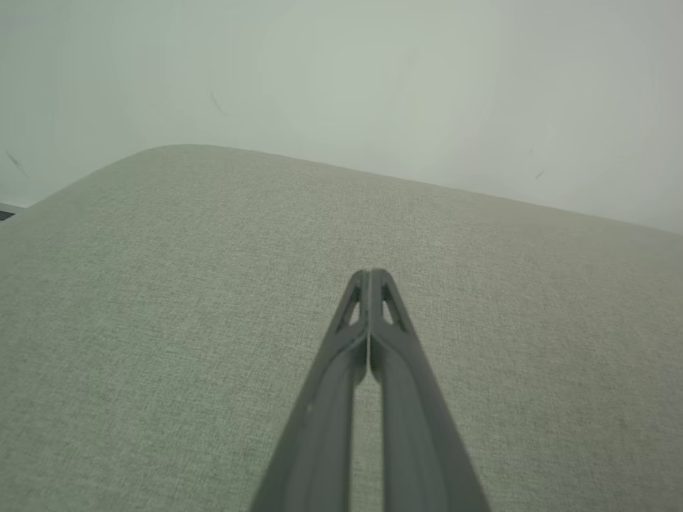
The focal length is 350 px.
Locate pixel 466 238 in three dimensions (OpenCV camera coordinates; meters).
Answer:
(0.126, -0.018, 0.341)

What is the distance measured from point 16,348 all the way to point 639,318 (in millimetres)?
453

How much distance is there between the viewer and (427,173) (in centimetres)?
64.6

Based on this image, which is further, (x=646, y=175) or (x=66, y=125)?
(x=66, y=125)

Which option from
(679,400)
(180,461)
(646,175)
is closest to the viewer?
(180,461)

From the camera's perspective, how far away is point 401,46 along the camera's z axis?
0.550m

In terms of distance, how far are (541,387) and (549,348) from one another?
0.121 ft

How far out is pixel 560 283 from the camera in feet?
0.971

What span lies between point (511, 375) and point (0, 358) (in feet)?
1.022

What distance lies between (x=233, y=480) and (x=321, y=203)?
10.52 inches

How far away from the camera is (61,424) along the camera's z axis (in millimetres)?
173

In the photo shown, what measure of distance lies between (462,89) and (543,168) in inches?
8.16

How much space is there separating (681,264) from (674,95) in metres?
0.346

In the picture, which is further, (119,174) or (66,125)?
(66,125)

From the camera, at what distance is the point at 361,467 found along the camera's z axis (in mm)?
169

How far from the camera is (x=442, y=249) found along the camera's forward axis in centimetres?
31.7

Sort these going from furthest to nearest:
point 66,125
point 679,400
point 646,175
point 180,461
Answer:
1. point 66,125
2. point 646,175
3. point 679,400
4. point 180,461

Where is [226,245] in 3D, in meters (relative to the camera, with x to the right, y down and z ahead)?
(-0.095, -0.009, 0.294)

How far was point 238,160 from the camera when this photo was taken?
1.524 feet

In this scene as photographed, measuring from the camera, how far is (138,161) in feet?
1.451

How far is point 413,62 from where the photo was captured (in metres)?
0.558

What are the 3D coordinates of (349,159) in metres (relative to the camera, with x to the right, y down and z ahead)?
(0.016, -0.181, 0.653)

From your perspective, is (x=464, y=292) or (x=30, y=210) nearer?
(x=464, y=292)
